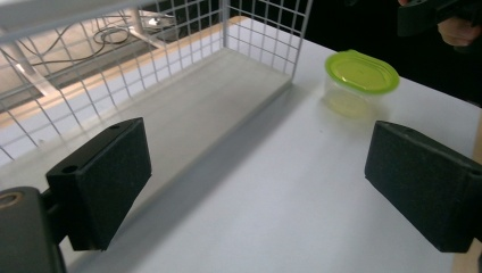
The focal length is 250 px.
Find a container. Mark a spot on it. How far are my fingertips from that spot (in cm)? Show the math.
Where the fingertips would meet: pixel (263, 141), depth ≈ 11.2 cm
Container: pixel (362, 77), depth ≈ 34.8 cm
Ahead = object depth - fingertip depth = 34.8 - 11.2 = 23.6 cm
Right of the fingertips ≈ 16.1 cm
Down from the fingertips ≈ -8.5 cm
Total distance = √(ahead² + right² + down²) = √(23.6² + 16.1² + (-8.5)²) = 29.8 cm
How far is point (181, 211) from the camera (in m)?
0.256
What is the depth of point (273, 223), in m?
0.255
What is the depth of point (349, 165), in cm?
31.4
